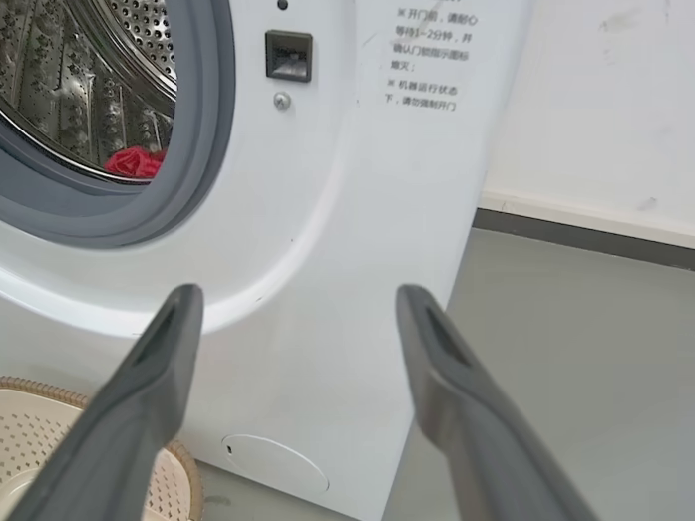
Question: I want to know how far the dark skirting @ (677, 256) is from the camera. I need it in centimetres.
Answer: 88.9

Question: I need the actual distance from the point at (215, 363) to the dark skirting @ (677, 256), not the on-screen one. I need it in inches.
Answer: 33.1

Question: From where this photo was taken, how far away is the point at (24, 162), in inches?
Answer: 16.9

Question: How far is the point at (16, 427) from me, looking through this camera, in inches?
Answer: 19.4

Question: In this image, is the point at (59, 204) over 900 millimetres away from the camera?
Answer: No.

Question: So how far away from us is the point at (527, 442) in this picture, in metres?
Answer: 0.073

